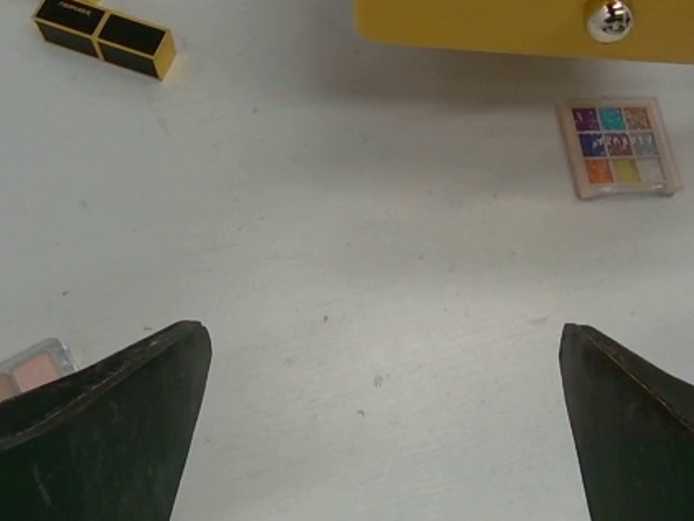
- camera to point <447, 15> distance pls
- about 11.6 inches
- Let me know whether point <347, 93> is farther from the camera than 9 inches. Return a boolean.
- true
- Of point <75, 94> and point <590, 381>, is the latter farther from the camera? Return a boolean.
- false
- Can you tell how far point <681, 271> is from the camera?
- about 15.5 inches
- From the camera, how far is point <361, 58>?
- about 16.7 inches
